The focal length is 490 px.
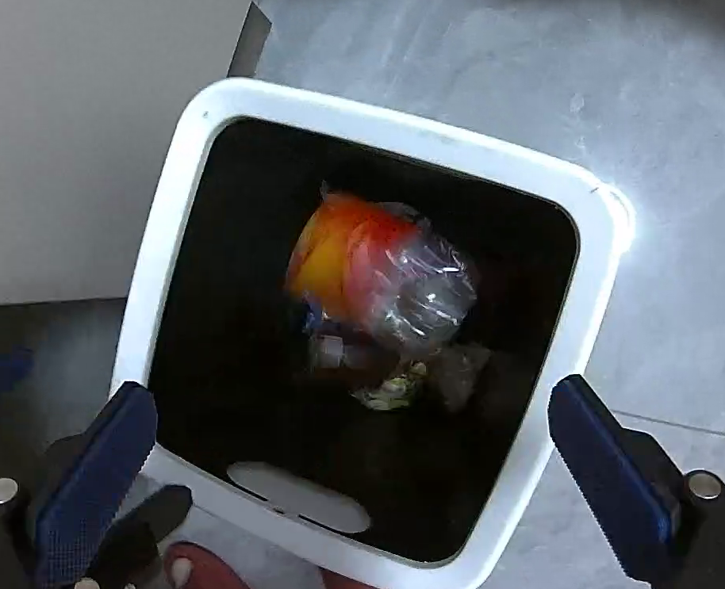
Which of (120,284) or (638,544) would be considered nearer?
(638,544)

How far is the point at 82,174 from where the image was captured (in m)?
0.295

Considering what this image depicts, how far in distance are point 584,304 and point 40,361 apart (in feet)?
2.317

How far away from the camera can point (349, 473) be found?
302 millimetres

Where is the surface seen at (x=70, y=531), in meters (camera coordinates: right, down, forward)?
(-0.051, 0.044, 0.068)

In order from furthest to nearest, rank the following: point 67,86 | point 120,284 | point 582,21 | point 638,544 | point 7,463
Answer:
1. point 7,463
2. point 582,21
3. point 120,284
4. point 67,86
5. point 638,544

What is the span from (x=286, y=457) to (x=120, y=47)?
1.004 ft

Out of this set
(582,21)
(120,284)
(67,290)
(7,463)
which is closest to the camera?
(67,290)

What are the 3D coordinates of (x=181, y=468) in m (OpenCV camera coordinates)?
(-0.092, 0.091, 0.226)

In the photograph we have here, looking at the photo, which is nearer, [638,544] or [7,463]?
[638,544]

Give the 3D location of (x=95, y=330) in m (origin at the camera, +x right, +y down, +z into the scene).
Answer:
(-0.352, 0.055, 0.576)

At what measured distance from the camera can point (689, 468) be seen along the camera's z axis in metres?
0.429

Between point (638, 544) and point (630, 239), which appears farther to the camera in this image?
point (630, 239)

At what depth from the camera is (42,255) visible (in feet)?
0.919

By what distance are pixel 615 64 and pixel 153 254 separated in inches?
19.04

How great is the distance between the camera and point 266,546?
0.543 meters

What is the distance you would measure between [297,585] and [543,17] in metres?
0.733

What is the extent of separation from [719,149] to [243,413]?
0.536 metres

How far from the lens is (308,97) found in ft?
0.657

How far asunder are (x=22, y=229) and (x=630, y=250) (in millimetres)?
523

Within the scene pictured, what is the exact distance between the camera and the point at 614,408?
17.64 inches

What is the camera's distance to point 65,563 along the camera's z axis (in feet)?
0.210

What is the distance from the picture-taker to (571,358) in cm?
18.1
